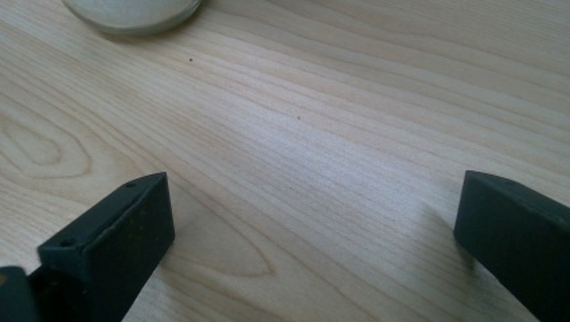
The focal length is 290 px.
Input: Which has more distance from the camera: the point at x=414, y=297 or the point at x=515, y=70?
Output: the point at x=515, y=70
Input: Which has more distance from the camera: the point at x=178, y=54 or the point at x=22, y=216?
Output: the point at x=178, y=54
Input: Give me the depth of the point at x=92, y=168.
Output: 8.1 centimetres
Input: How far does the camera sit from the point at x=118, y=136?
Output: 8.5 centimetres
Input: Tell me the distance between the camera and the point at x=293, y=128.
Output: 8.7 centimetres
